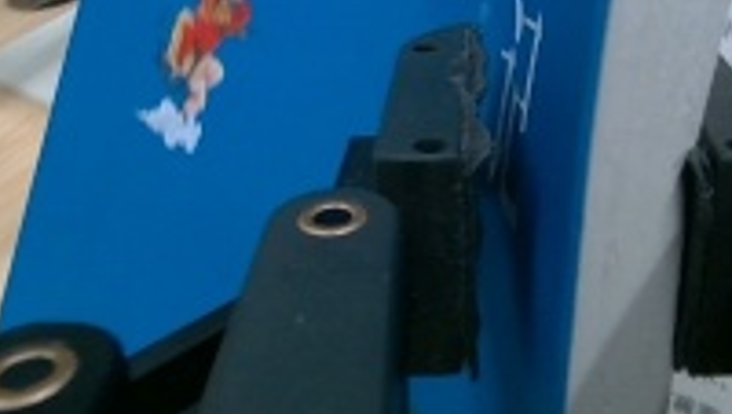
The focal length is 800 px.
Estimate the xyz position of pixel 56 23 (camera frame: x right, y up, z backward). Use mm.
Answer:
(-155, 95, -428)

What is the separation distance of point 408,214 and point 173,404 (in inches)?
1.07

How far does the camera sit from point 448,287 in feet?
0.278

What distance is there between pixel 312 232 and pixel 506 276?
0.100 feet

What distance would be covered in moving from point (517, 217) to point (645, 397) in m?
0.025

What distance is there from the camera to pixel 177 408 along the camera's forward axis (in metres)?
0.075

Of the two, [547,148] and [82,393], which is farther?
[547,148]

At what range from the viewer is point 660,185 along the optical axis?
0.077 metres

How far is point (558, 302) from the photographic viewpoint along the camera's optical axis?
0.081 m

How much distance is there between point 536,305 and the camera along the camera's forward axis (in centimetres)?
8.7

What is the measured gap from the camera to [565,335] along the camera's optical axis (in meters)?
0.080

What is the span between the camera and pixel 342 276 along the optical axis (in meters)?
0.071

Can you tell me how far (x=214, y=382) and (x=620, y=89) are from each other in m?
0.044

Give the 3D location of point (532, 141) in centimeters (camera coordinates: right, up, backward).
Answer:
(1.9, 0.8, -9.1)

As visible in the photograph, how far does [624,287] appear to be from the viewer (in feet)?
0.262

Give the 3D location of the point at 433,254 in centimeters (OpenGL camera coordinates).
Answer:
(0.7, -0.5, -8.4)

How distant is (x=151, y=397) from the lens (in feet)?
0.239
